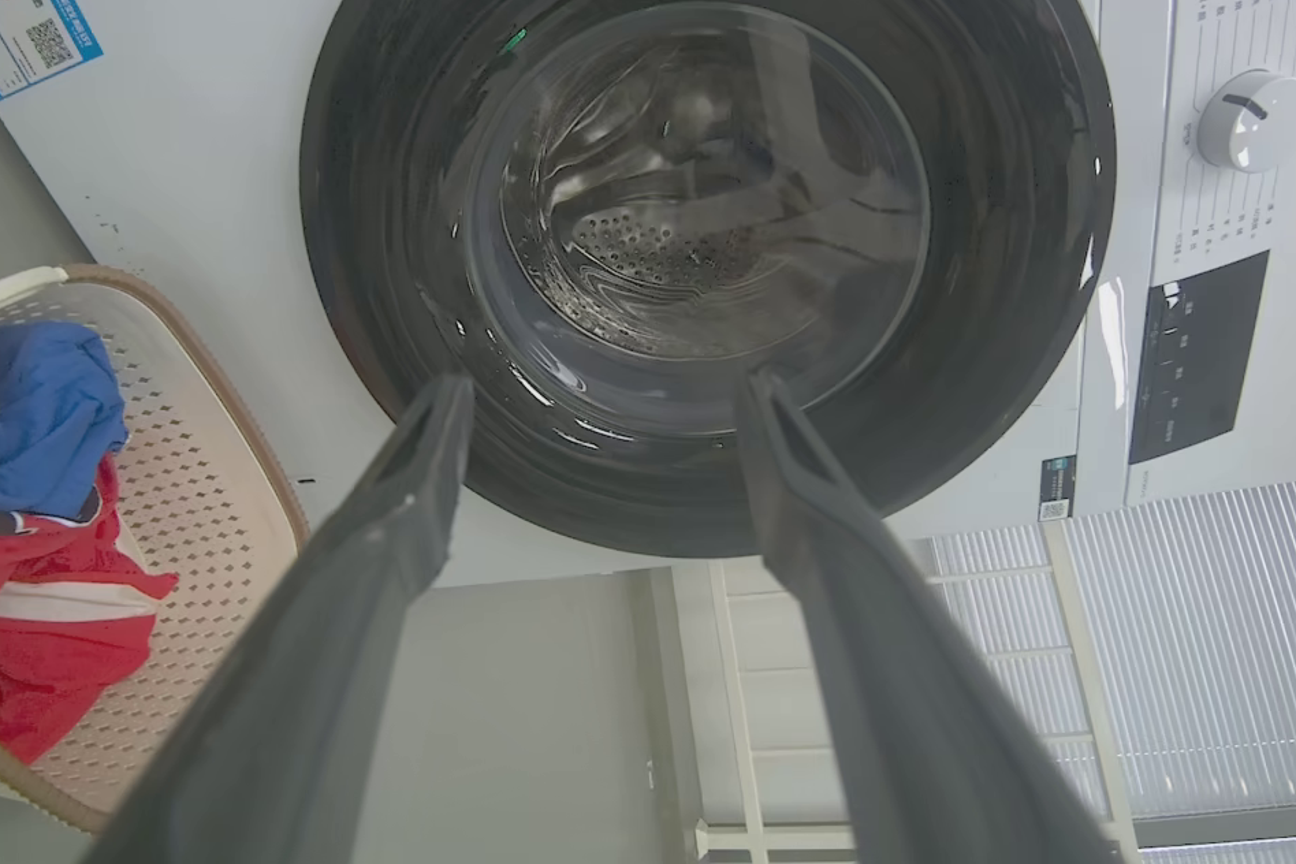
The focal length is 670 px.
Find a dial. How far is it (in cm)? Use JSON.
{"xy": [1257, 110], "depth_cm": 37.1}
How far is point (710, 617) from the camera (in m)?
2.02
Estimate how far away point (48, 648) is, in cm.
42.8
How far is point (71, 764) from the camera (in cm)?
40.8
